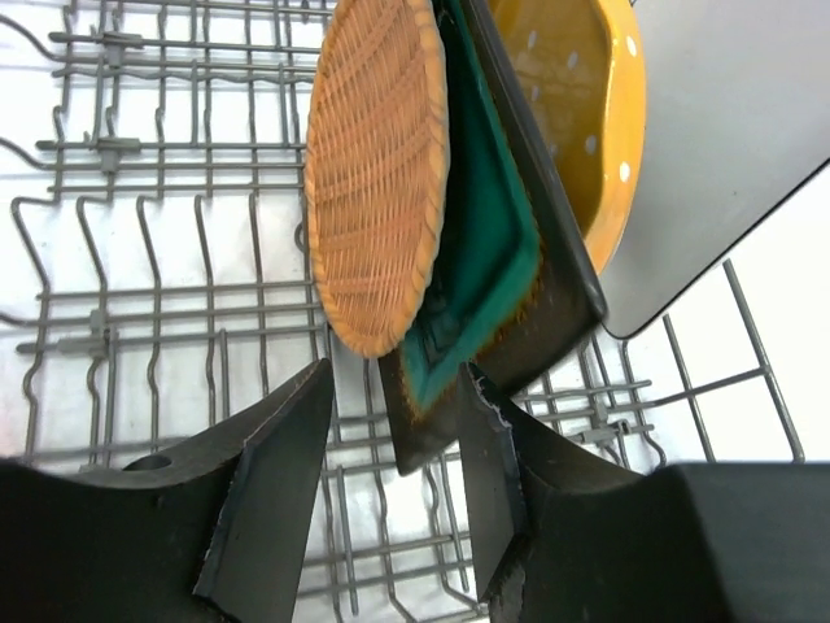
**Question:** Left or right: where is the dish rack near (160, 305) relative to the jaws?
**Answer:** left

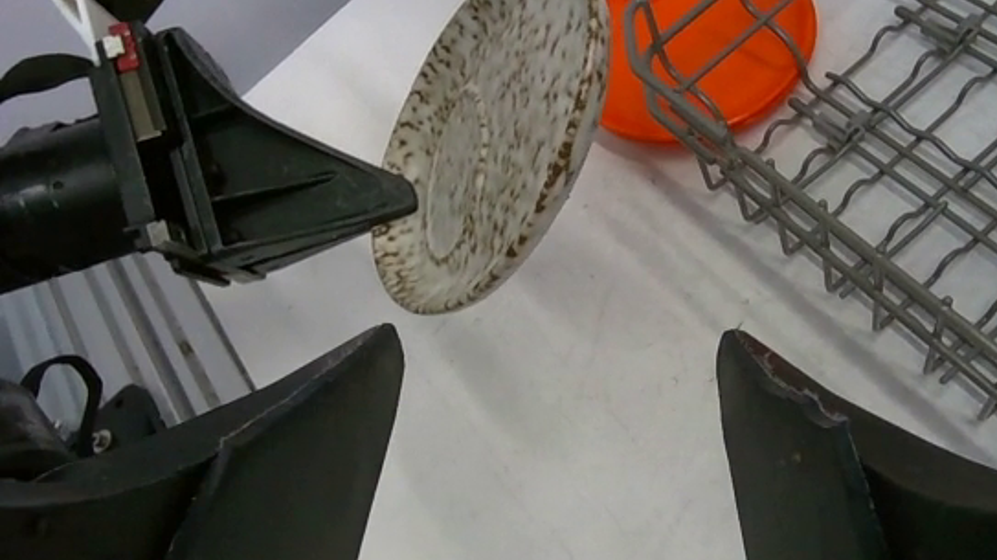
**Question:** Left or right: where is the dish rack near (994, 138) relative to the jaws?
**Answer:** right

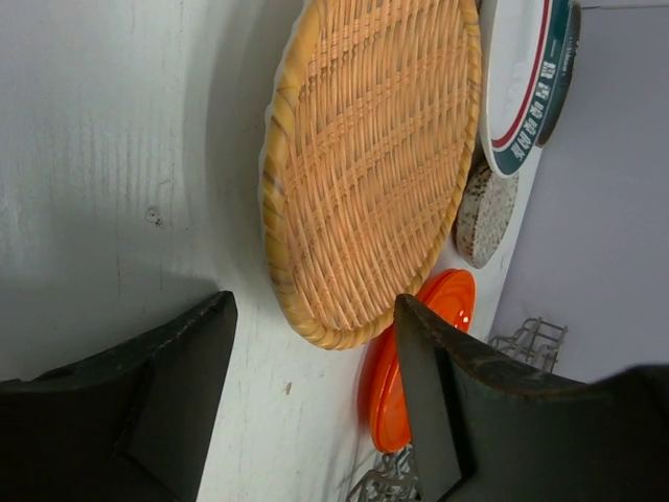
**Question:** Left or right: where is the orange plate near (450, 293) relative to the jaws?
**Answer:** right

